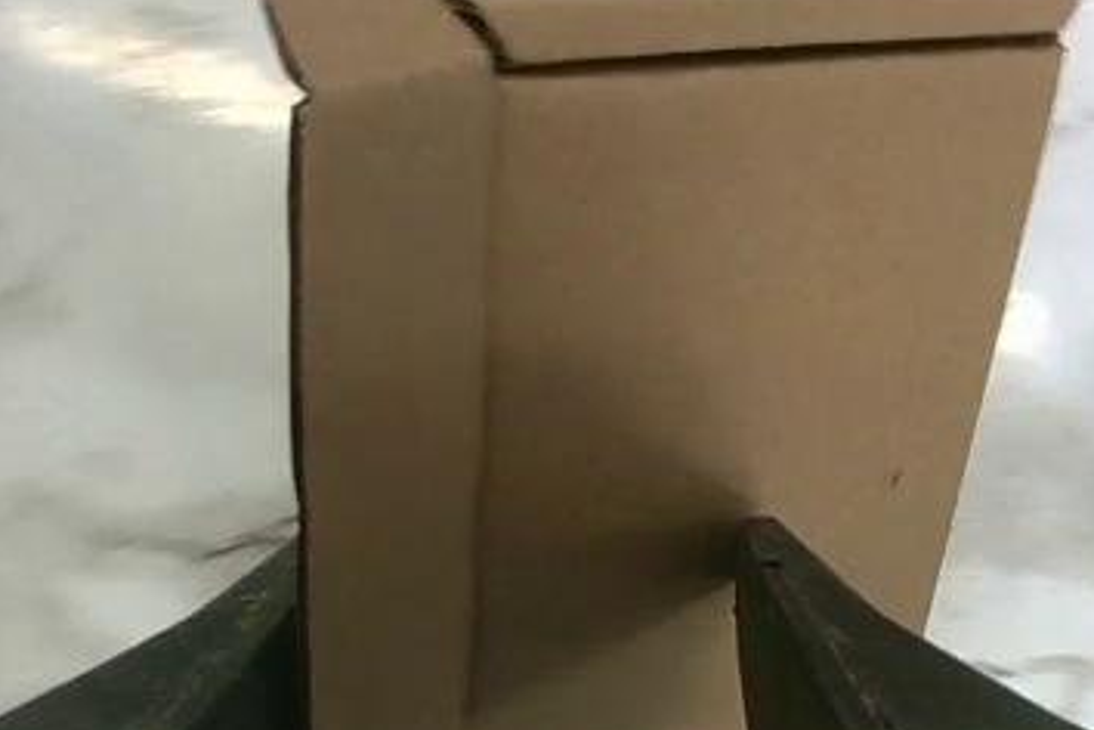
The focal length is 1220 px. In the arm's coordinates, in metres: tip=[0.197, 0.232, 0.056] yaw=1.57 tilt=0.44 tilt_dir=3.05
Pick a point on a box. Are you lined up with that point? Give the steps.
Box: at (653, 255)
Where the gripper would land: (545, 544)
Offset right in the picture ≈ 0.012 m
Offset up in the picture ≈ 0.040 m
Picture right, in the arm's axes = (cos(yaw), sin(yaw)) = (cos(1.57), sin(1.57)) = (0.001, 1.000)
Picture up, in the arm's axes = (-sin(yaw), cos(yaw)) = (-1.000, 0.001)
Move = offset right * picture right + offset up * picture up = 0.012 * (0.001, 1.000) + 0.040 * (-1.000, 0.001) = (-0.040, 0.012) m
New position = tip + move = (0.197, 0.232) + (-0.040, 0.012) = (0.157, 0.244) m
Distance to move = sqrt((-0.040)^2 + 0.012^2) = 0.042 m
Lined up (within 0.02 m)? 0.042 >= 0.02, so no
